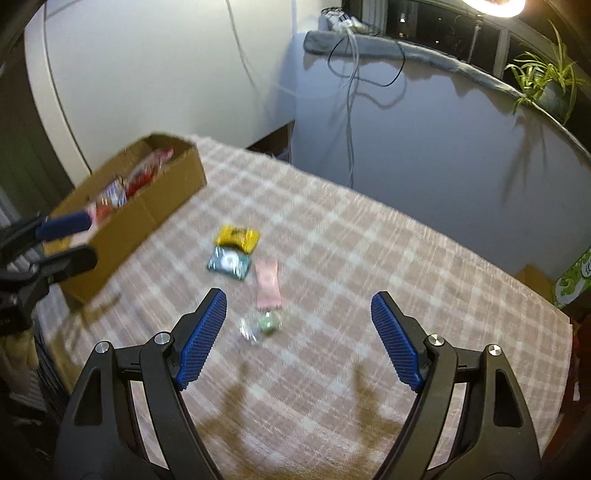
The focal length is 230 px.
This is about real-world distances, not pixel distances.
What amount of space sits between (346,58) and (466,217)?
575 mm

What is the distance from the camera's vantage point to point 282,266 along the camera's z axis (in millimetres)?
221

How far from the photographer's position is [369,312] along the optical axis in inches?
7.44

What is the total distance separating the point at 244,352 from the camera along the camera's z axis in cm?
16.8

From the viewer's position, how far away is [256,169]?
32.1 centimetres

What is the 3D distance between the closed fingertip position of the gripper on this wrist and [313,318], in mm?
71

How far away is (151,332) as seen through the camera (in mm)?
171

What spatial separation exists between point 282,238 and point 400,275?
130 mm

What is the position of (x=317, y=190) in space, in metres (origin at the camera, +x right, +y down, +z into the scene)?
(0.027, -0.055, 0.289)

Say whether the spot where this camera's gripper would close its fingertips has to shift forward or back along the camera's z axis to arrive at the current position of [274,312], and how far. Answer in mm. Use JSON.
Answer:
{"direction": "forward", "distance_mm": 63}

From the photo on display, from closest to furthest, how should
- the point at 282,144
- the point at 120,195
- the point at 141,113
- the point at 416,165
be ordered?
1. the point at 120,195
2. the point at 141,113
3. the point at 416,165
4. the point at 282,144

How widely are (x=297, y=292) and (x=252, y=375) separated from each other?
8.5 centimetres

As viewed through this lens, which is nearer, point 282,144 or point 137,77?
point 137,77

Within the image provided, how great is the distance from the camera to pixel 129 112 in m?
0.285

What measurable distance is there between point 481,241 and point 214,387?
2.561 ft

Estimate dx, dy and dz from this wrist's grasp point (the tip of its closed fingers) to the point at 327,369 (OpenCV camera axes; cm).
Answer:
(2.3, 7.4, 3.0)

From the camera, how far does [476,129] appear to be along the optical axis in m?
0.386

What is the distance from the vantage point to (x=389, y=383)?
0.480 ft

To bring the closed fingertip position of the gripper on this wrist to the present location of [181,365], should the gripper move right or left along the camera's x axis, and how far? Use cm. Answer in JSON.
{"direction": "left", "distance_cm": 4.0}

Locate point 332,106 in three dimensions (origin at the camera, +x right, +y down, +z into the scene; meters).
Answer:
(0.109, -0.384, 0.611)

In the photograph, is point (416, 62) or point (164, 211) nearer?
point (164, 211)

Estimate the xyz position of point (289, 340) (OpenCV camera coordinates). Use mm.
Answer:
(-6, 90, 176)

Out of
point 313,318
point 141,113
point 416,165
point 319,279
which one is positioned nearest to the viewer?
point 313,318

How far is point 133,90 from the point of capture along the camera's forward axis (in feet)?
0.878

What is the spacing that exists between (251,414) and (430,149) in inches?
25.93

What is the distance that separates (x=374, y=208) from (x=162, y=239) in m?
0.265

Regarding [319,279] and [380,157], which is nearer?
[319,279]
